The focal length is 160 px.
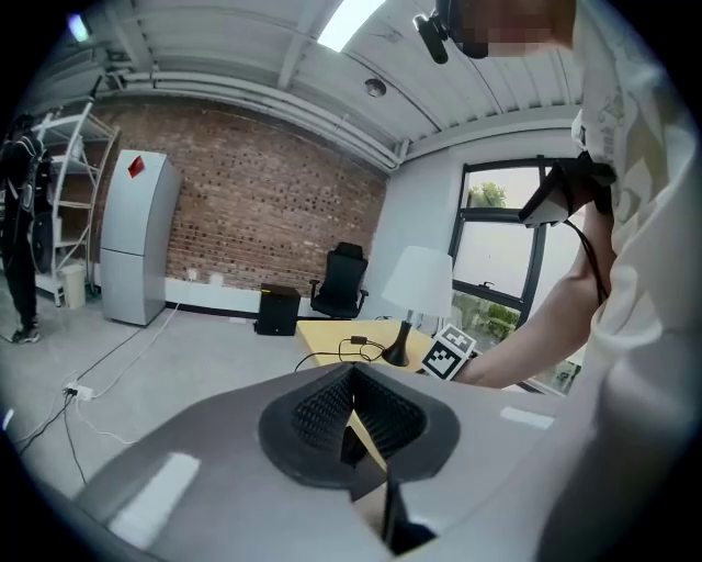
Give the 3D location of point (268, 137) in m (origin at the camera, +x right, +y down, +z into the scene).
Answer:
(-0.974, -1.694, 1.491)

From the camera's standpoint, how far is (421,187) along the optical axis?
1.92 meters

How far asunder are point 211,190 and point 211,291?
1.14 m

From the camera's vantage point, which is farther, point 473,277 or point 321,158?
point 321,158

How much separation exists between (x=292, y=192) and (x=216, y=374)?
1993 millimetres

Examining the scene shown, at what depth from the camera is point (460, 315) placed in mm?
1635

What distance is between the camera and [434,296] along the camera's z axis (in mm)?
398

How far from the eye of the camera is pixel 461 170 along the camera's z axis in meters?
1.62

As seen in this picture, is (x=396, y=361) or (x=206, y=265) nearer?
(x=396, y=361)

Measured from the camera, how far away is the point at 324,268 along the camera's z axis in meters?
2.26

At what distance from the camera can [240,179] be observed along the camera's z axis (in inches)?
58.86

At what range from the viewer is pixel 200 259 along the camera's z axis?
147.7 cm

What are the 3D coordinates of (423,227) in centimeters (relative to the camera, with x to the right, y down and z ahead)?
(88.9, -62.7, 184.9)

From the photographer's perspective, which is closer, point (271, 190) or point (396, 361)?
point (396, 361)

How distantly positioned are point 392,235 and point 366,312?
1.20 m

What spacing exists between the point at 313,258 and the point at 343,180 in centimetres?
116.9

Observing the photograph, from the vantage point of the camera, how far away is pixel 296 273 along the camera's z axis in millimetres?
2094
